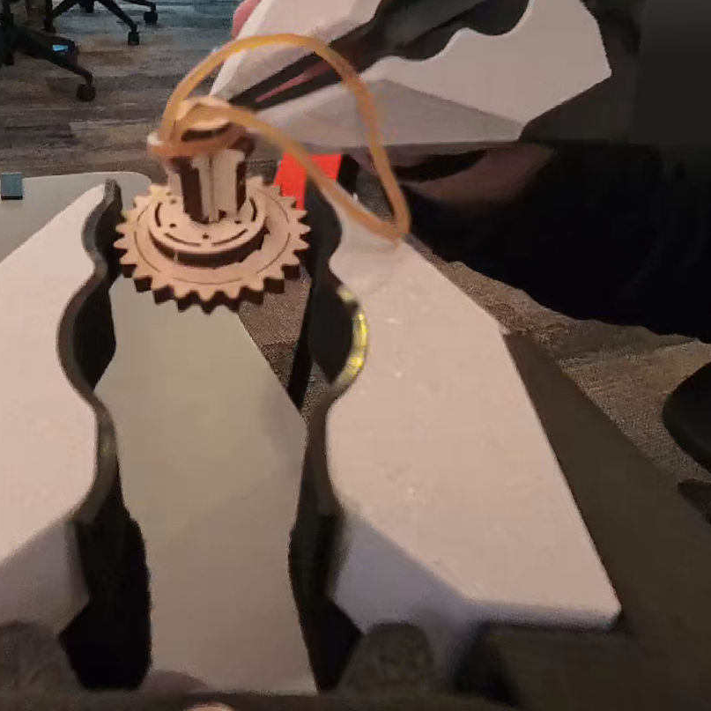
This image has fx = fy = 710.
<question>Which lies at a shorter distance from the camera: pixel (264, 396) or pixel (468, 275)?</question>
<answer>Pixel (264, 396)</answer>
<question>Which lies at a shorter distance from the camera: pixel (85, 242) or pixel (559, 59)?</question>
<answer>Pixel (85, 242)</answer>
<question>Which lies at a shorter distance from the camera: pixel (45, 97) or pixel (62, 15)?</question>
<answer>Pixel (45, 97)</answer>
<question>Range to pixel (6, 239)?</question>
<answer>~51.5 cm</answer>
